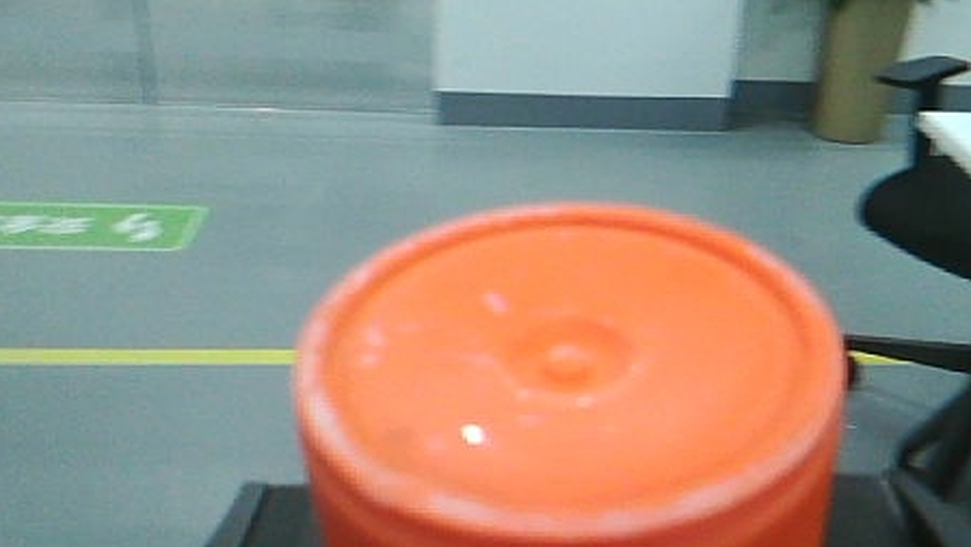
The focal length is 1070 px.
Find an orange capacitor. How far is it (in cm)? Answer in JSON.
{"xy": [574, 513], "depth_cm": 7.3}
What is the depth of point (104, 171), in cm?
293.2
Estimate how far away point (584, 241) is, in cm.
9.6
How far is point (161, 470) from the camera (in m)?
1.772
